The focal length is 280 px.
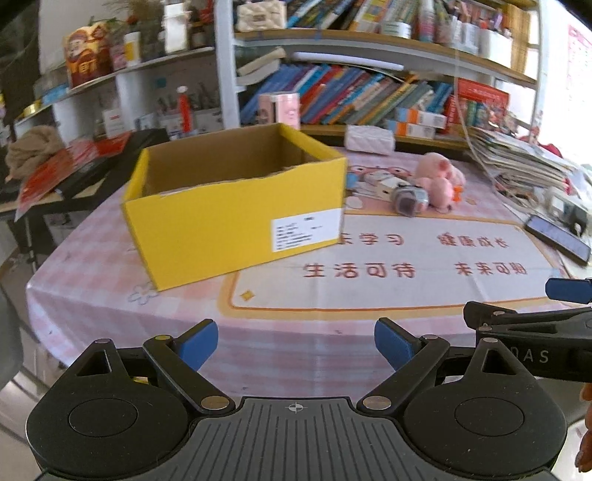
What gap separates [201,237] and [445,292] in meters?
0.275

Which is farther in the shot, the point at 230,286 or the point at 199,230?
the point at 230,286

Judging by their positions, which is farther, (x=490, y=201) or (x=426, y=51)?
(x=426, y=51)

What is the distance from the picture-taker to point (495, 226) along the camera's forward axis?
396 millimetres

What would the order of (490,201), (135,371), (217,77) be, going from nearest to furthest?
(135,371)
(490,201)
(217,77)

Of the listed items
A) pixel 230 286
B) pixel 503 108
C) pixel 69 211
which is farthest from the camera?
pixel 503 108

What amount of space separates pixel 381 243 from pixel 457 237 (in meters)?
0.130

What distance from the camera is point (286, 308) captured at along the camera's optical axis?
274 mm

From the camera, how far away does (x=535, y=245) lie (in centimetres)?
35.3

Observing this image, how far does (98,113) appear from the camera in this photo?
894 mm

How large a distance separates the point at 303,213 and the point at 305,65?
23.59 inches

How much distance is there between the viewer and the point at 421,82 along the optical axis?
0.639 meters

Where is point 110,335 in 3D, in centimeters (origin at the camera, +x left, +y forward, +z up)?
(25.2, 29.8, -10.8)

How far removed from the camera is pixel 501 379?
5.7cm

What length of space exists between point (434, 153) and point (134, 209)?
491mm

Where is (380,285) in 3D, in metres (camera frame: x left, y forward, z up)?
(-0.092, 0.297, -0.034)

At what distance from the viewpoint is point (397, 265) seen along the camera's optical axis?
1.055 feet

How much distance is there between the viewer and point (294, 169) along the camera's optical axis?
267 millimetres

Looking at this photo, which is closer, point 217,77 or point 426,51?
point 426,51

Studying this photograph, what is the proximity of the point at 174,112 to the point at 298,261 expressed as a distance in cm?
83.6

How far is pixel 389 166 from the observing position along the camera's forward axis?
59.1 cm

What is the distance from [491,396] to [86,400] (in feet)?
0.348

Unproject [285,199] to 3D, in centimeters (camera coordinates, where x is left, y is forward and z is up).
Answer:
(1.3, 28.5, 5.8)
